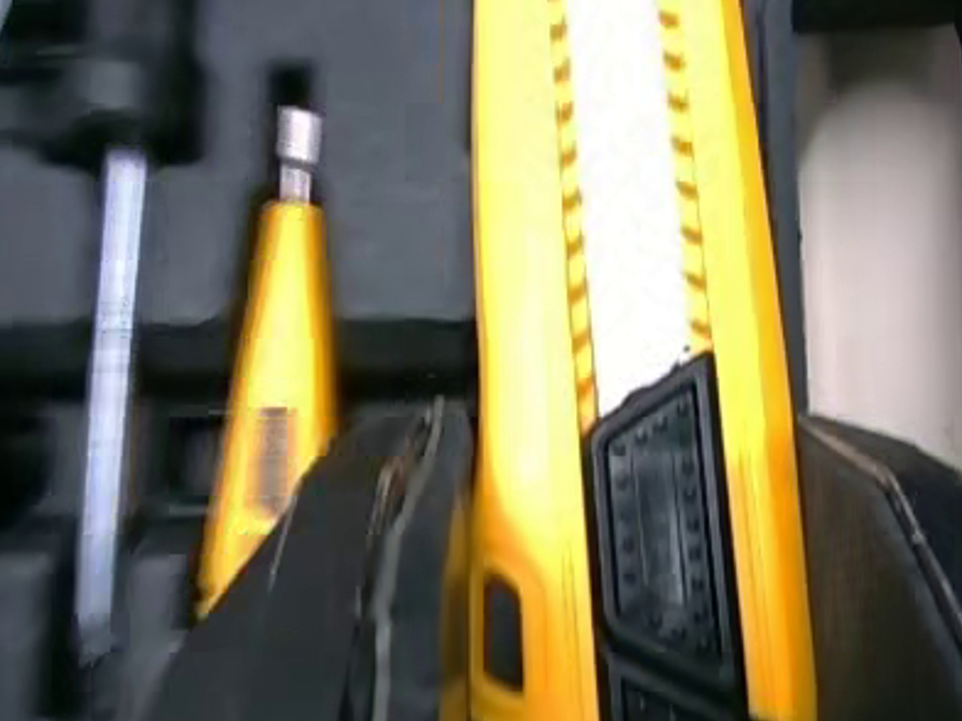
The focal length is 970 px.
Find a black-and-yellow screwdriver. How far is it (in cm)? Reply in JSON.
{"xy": [280, 425], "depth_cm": 12.8}
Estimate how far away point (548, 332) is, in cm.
9.9
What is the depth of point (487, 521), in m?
0.10
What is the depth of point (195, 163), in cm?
13.6
